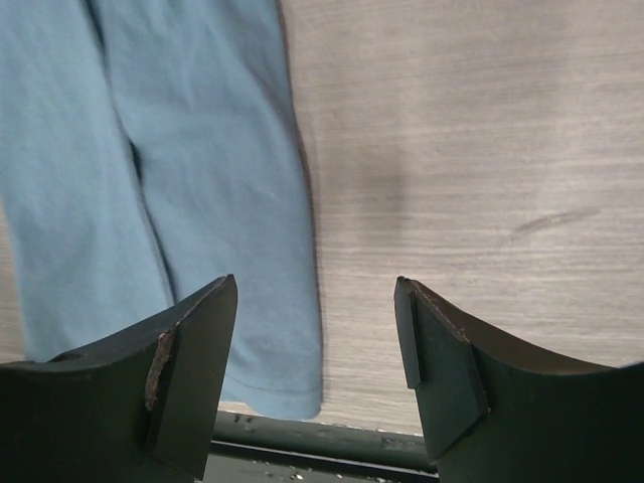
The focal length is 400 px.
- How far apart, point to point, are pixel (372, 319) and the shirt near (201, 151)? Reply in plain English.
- The distance from pixel (372, 319) to the shirt near (201, 151) is 5.9 in.
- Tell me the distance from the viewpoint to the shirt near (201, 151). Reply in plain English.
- The distance between the lens and the shirt near (201, 151) is 9.6 in.
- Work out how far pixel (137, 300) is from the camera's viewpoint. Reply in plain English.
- By my estimate, pixel (137, 300) is 11.1 in from the camera.
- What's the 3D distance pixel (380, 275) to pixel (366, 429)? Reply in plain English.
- As the crow flies, pixel (380, 275) to pixel (366, 429) is 4.5 in.
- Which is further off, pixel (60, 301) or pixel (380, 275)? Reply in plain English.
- Of the two, pixel (60, 301) and pixel (380, 275), the farther is pixel (60, 301).
